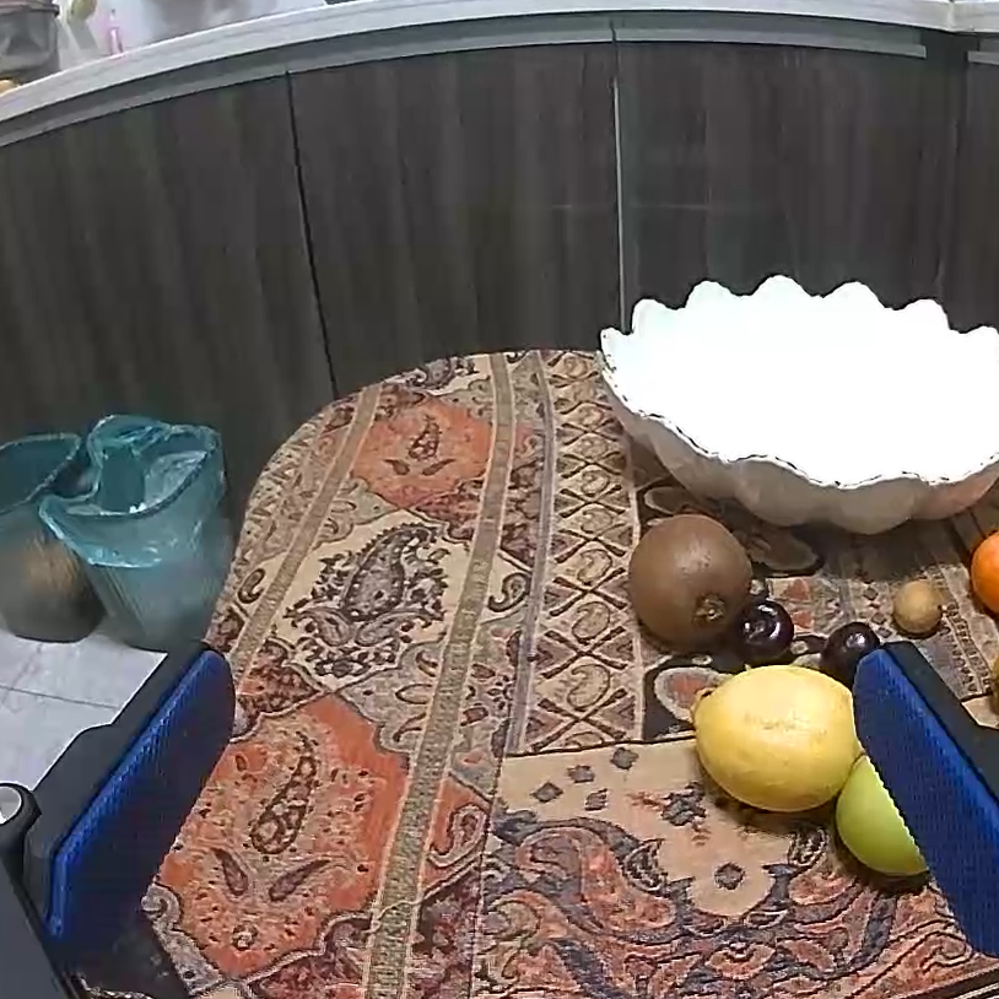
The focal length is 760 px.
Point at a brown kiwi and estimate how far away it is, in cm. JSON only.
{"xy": [691, 570], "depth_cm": 31.9}
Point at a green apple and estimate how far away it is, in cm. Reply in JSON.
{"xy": [875, 835], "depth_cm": 20.5}
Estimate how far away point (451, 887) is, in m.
0.227
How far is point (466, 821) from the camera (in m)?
0.253
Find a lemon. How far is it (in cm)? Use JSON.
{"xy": [773, 730], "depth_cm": 23.2}
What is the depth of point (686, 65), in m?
0.806
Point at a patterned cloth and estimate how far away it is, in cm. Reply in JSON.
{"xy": [474, 935], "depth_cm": 21.0}
